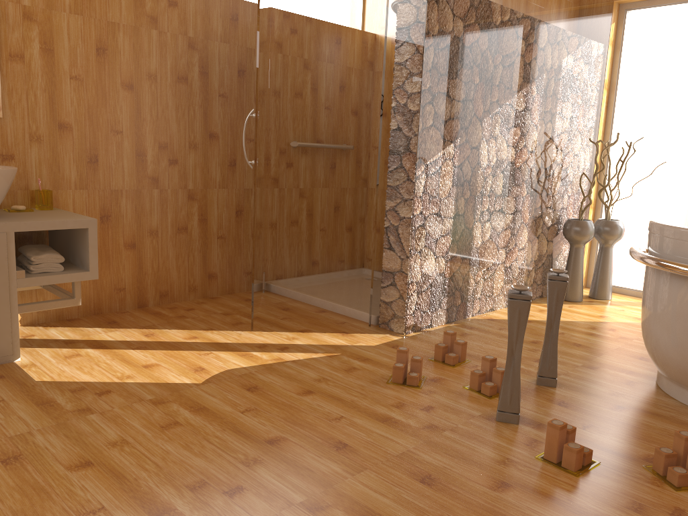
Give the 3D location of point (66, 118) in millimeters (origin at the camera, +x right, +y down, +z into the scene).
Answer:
(-1344, -676, 2890)

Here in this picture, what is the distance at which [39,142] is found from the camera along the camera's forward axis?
2822 millimetres

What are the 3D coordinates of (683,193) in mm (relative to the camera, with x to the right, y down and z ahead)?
(2261, -432, 3966)

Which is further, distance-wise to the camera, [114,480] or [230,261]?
[230,261]

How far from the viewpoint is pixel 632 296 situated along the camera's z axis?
13.8ft

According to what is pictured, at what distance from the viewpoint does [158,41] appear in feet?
10.3

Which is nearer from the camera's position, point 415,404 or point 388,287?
point 415,404

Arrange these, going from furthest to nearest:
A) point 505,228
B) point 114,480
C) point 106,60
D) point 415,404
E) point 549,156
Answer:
1. point 549,156
2. point 505,228
3. point 106,60
4. point 415,404
5. point 114,480

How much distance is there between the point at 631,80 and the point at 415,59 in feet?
7.09

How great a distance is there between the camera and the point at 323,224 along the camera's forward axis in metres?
4.19

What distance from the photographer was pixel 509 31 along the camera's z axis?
3.22 m

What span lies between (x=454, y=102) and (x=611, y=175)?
1.91 m

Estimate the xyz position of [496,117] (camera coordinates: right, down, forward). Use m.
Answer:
(0.83, -0.77, 3.25)

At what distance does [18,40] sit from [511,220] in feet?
8.91

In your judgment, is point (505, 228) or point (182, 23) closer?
point (182, 23)

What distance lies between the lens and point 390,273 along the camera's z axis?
3019 mm

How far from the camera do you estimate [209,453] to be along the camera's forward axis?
1774mm

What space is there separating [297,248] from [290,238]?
10cm

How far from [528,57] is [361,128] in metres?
1.31

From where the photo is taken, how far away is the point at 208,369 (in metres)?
2.44

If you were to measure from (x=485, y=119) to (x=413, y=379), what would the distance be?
61.0 inches

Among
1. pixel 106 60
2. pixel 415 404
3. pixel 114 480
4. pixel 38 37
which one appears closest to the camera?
pixel 114 480

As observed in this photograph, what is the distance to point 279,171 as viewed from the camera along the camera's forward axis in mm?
3841
